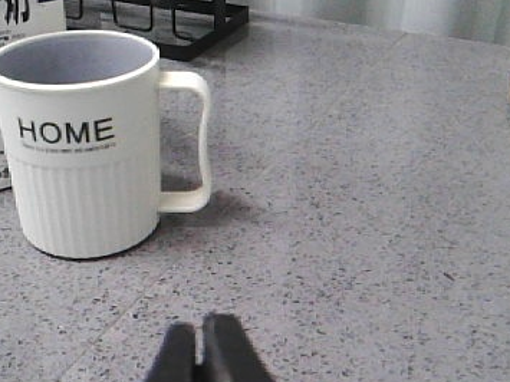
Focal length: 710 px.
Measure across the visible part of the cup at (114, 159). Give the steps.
True span ≈ 11.3 cm
Endpoints: (87, 30), (133, 247)
Span in pixels = sqrt((133 - 87)^2 + (247 - 30)^2) = 222 px
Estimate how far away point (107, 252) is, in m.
0.359
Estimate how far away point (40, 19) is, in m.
0.381
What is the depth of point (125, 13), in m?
0.721
